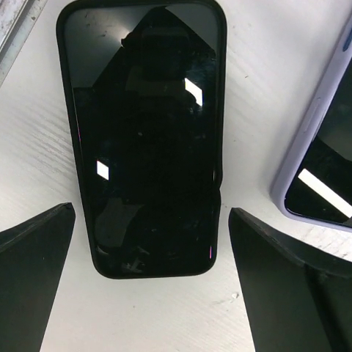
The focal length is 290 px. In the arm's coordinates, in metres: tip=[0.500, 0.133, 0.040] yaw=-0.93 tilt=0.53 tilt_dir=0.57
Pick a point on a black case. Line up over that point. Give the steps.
Black case: pixel (145, 139)
Spot straight below the gripper: (150, 204)
Offset right in the image ≈ -0.002 m
Offset up in the image ≈ 0.036 m
Image right, in the arm's axes = (cos(yaw), sin(yaw)) = (cos(-0.93), sin(-0.93)) = (0.598, -0.802)
Image up, in the arm's axes = (-sin(yaw), cos(yaw)) = (0.802, 0.598)
Move = offset right · image right + offset up · image up = -0.002 · (0.598, -0.802) + 0.036 · (0.802, 0.598) = (0.028, 0.023) m
New position = tip + move = (0.500, 0.133) + (0.028, 0.023) = (0.528, 0.156) m
Distance to move = √(0.028² + 0.023²) = 0.036 m
Lined up to begin with (within 0.02 m)? 0.036 ≥ 0.02, so no
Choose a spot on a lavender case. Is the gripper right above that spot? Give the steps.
Lavender case: pixel (348, 168)
Spot straight below the gripper: (150, 204)
Offset right in the image ≈ 0.106 m
Offset up in the image ≈ 0.020 m
Image right, in the arm's axes = (cos(yaw), sin(yaw)) = (cos(-0.93), sin(-0.93)) = (0.598, -0.802)
Image up, in the arm's axes = (-sin(yaw), cos(yaw)) = (0.802, 0.598)
Move = offset right · image right + offset up · image up = 0.106 · (0.598, -0.802) + 0.020 · (0.802, 0.598) = (0.079, -0.073) m
New position = tip + move = (0.500, 0.133) + (0.079, -0.073) = (0.579, 0.060) m
Distance to move = √(0.079² + (-0.073)²) = 0.108 m
Lined up (within 0.02 m)? 0.108 ≥ 0.02, so no
